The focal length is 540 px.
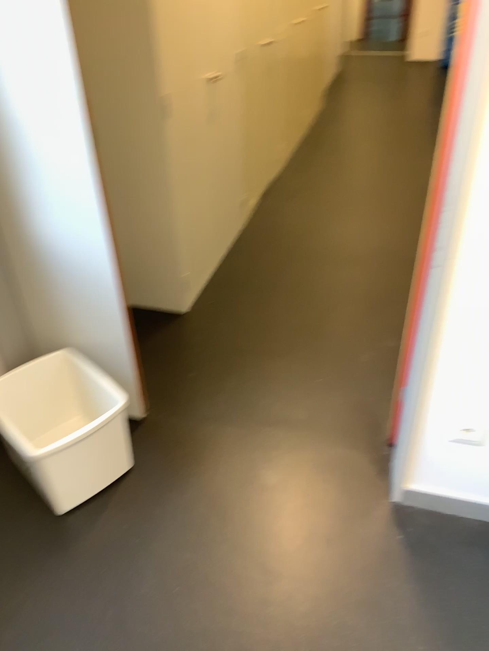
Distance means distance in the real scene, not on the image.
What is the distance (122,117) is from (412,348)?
4.80 feet

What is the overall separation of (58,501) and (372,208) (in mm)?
2744

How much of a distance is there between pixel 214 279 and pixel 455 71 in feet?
6.44

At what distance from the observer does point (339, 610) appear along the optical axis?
1.45m

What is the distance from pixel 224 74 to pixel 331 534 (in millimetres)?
2275

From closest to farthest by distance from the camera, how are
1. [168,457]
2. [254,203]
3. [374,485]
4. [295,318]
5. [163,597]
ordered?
1. [163,597]
2. [374,485]
3. [168,457]
4. [295,318]
5. [254,203]

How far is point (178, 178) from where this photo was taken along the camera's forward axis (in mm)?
2389

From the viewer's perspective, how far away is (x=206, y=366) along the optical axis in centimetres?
231

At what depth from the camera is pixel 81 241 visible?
164 centimetres

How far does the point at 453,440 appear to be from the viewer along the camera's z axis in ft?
5.02

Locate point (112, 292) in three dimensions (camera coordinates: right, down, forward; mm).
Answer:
(-421, -84, 1736)

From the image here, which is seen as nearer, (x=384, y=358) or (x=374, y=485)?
(x=374, y=485)

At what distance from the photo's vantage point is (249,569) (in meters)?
1.55

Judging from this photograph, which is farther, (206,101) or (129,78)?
(206,101)

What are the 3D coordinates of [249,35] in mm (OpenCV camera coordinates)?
(36, -1648, 3148)

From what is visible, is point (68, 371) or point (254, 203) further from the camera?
point (254, 203)

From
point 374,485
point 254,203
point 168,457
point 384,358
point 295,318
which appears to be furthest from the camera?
point 254,203

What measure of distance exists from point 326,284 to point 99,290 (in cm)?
141

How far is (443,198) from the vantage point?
1172mm

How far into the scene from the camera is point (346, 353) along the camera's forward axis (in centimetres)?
235

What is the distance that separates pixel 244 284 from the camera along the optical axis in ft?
9.34

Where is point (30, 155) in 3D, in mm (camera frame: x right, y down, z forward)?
(-599, -460, 1523)

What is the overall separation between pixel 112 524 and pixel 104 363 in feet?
1.76
